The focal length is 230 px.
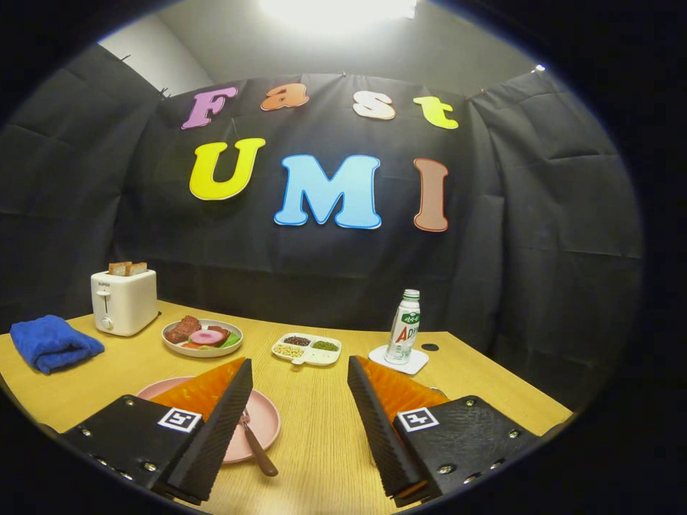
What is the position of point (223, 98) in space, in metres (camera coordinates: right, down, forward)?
(-0.530, -0.917, 0.772)

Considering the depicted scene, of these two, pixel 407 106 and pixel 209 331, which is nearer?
pixel 209 331

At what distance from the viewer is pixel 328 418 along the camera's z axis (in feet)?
0.948

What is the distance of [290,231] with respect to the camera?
2.553 ft

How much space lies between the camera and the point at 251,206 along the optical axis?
77.0cm

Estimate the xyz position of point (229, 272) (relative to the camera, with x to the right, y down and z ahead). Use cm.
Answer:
(-40.4, 5.8, 76.4)

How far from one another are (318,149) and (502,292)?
0.945 meters

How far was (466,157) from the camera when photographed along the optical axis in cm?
83.9

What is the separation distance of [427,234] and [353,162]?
397 millimetres

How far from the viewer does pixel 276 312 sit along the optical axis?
0.775m

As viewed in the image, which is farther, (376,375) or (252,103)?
(252,103)

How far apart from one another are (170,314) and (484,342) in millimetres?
1192

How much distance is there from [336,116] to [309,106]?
13.3 cm

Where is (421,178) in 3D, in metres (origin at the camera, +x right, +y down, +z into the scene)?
(0.305, -0.342, 0.817)

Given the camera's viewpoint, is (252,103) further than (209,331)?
Yes

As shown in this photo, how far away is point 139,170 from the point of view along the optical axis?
0.719 meters

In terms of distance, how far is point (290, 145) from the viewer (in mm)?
789

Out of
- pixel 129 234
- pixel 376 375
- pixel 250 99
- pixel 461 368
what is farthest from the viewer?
pixel 250 99

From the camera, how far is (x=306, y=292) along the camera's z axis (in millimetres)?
780

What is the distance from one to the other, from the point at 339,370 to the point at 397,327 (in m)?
0.173

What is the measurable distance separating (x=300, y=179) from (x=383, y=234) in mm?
362

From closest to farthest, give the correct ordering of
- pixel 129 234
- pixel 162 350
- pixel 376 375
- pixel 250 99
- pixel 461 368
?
pixel 376 375 → pixel 162 350 → pixel 461 368 → pixel 129 234 → pixel 250 99

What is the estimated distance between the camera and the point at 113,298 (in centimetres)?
33.6
